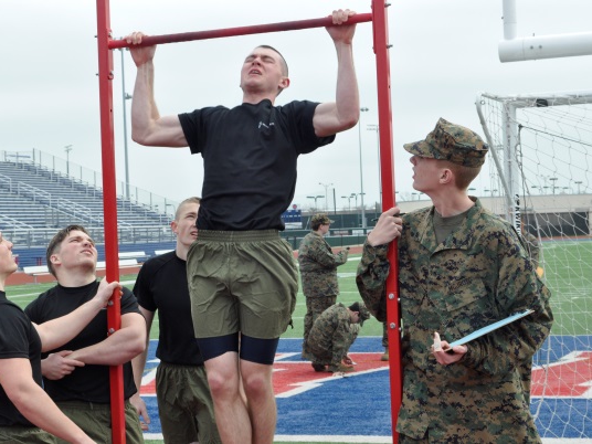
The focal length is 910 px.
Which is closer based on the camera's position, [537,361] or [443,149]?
[443,149]

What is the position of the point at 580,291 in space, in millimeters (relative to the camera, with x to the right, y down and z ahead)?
(5664, 1375, 18120)

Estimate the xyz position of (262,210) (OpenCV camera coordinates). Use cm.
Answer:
(-14, -5, 372)

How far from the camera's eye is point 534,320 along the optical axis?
3.27m

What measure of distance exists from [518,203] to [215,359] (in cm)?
435

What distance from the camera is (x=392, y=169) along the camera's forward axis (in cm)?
354

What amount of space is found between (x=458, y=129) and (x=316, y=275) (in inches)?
296

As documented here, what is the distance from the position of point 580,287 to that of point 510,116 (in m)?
12.8

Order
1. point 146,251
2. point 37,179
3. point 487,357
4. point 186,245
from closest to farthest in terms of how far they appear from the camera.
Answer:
point 487,357 < point 186,245 < point 146,251 < point 37,179

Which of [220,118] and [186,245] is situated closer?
[220,118]

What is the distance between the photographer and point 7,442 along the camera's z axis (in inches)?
131

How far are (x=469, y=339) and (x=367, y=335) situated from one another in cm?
1031

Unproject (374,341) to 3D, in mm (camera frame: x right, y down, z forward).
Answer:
(1088, 1651, 12533)

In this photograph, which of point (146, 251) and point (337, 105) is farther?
point (146, 251)

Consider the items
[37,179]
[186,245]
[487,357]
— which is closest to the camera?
[487,357]

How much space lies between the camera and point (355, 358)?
10954mm

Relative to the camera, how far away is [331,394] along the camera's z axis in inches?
337

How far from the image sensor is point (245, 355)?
3.70 metres

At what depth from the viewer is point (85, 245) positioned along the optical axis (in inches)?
166

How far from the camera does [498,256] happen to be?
3.28 m

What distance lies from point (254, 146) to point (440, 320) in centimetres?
104

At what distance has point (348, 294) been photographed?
66.4ft

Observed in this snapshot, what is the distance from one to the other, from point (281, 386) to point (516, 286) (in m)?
6.19
